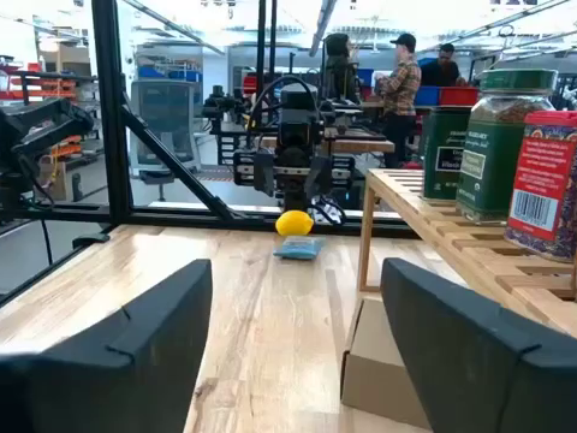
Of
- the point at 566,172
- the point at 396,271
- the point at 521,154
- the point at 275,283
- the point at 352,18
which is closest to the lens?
the point at 396,271

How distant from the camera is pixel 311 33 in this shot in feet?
13.410

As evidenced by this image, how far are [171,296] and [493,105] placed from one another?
27.6 centimetres

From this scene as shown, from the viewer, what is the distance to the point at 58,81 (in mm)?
3630

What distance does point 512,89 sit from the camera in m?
0.268

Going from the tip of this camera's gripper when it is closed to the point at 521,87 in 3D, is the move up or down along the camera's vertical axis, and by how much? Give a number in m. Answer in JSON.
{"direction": "up", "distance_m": 0.104}

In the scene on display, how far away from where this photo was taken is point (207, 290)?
0.317 feet

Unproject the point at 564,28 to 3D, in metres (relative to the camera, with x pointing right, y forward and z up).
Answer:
(2.877, 4.249, 1.968)

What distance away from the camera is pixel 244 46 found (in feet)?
13.502

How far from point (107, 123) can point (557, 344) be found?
82.1cm

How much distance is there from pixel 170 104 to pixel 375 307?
3.075 m

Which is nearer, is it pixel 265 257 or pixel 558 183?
pixel 558 183

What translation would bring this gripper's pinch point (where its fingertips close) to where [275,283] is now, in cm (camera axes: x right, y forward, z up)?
(-2.2, 45.0, -7.7)

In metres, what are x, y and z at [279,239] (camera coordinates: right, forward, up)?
(-0.018, 0.732, -0.044)

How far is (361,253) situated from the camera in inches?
21.27

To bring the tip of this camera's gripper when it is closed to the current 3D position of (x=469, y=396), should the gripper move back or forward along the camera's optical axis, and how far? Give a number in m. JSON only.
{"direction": "back", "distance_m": 0.037}

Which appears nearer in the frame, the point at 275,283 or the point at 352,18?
the point at 275,283

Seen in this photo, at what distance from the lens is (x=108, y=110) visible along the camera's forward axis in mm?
746

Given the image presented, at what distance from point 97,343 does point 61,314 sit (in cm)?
47.2

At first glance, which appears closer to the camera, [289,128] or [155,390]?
[155,390]

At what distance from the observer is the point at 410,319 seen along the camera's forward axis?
0.301ft

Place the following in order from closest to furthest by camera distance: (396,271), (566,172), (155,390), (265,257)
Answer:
(155,390), (396,271), (566,172), (265,257)

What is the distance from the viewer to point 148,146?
77.0 cm

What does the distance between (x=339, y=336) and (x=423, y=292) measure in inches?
14.80

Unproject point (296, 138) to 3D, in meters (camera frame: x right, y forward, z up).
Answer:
(0.010, 0.577, 0.114)

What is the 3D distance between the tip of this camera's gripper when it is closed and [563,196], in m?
0.186

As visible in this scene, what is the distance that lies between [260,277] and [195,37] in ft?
13.439
